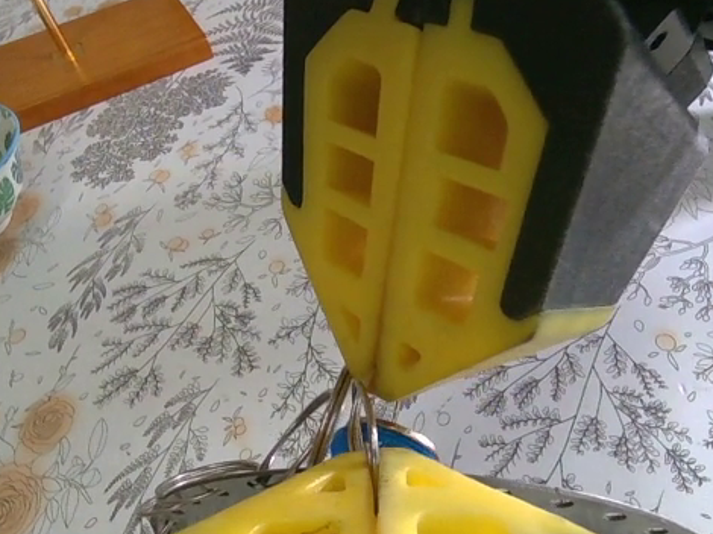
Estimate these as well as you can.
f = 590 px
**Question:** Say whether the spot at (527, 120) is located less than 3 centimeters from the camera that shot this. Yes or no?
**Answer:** No.

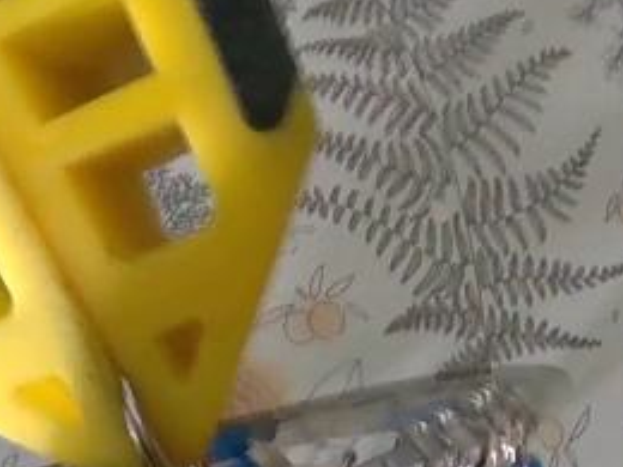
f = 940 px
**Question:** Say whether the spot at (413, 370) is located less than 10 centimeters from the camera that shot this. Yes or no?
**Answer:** No.

